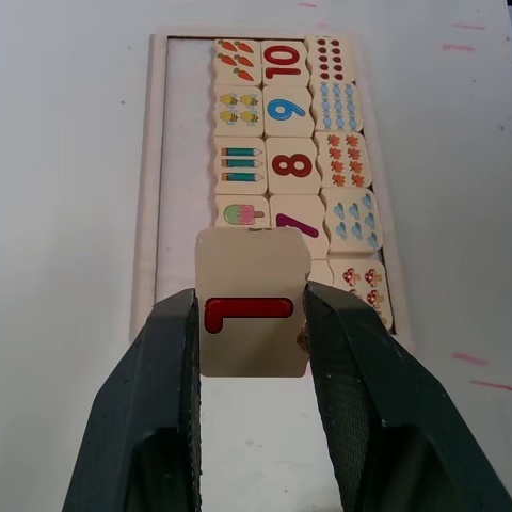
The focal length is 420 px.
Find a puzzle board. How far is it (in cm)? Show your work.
Position in the image: (281, 148)
Opposite edges: (142, 180), (388, 192)
Apparent span = sqrt((388 - 142)**2 + (192 - 180)**2) = 246 px
True span ~ 13.1 cm
Distance from the camera = focal length * true span / apparent span = 420 * 13.1 / 246 = 22.4 cm
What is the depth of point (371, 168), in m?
0.228
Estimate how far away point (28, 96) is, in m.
0.238
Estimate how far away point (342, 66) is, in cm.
25.0
